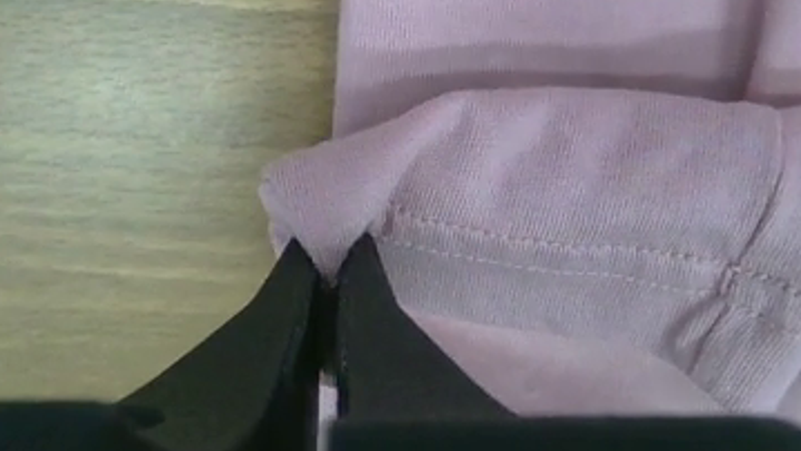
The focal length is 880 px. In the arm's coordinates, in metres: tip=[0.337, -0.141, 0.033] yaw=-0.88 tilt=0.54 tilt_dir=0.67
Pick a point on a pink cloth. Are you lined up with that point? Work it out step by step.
Pink cloth: pixel (708, 112)
Where the gripper would land: (338, 199)
Offset right in the image ≈ 0.064 m
Offset up in the image ≈ 0.021 m
Image right, in the arm's axes = (cos(yaw), sin(yaw)) = (cos(-0.88), sin(-0.88)) = (0.637, -0.771)
Image up, in the arm's axes = (-sin(yaw), cos(yaw)) = (0.771, 0.637)
Move = offset right × image right + offset up × image up = 0.064 × (0.637, -0.771) + 0.021 × (0.771, 0.637) = (0.057, -0.036) m
New position = tip + move = (0.337, -0.141) + (0.057, -0.036) = (0.394, -0.177) m
Distance to move = √(0.057² + (-0.036)²) = 0.067 m
Lined up (within 0.02 m)? 0.067 ≥ 0.02, so no
